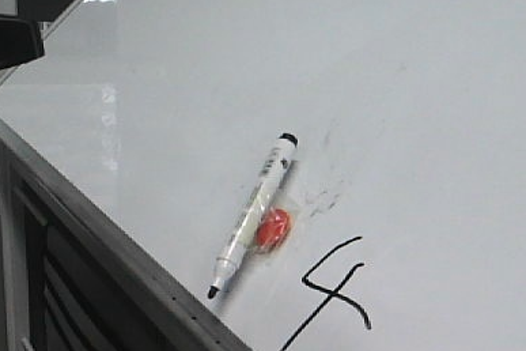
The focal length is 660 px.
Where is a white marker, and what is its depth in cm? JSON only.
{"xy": [229, 261], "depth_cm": 43.1}
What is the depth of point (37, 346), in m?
1.10
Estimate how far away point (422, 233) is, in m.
0.37
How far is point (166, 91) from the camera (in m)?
0.65
